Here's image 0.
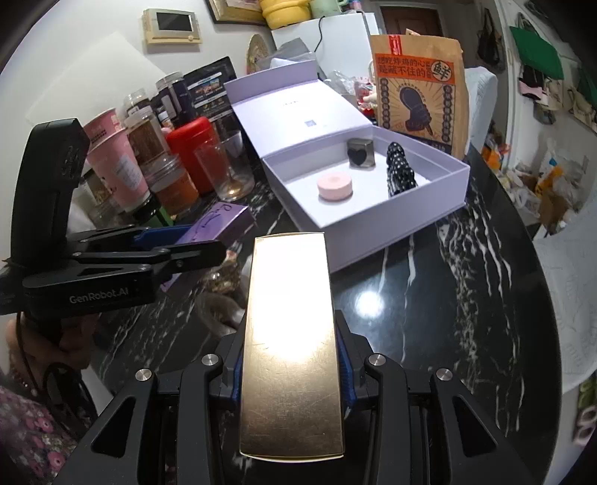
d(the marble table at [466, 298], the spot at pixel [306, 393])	0.183m
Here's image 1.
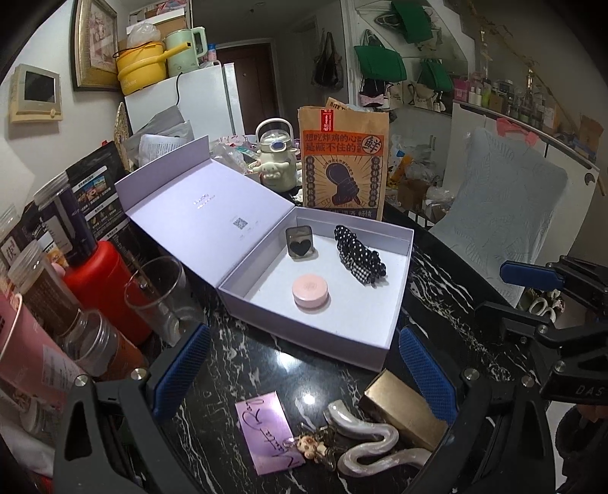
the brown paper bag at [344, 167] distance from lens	0.380m
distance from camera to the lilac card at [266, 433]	0.185m
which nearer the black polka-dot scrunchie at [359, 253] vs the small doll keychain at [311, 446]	The small doll keychain
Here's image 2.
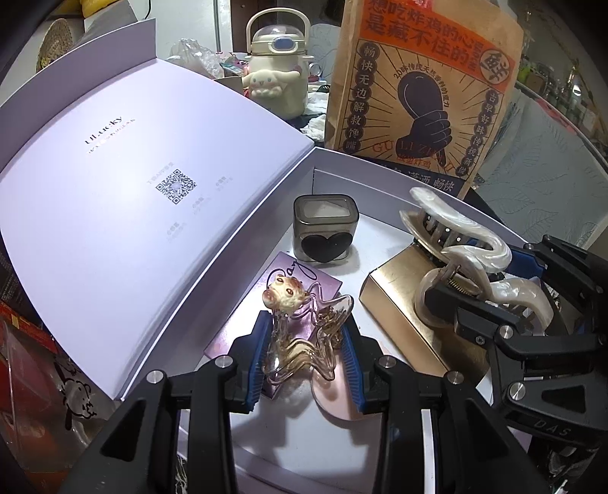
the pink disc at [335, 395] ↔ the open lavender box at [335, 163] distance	0.171m
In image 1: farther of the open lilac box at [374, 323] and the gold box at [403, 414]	The open lilac box
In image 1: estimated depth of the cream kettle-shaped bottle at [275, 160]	0.535m
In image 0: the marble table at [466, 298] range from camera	0.167m
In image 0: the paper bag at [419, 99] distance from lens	0.263m
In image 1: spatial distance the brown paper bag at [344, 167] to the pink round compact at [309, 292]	0.221m
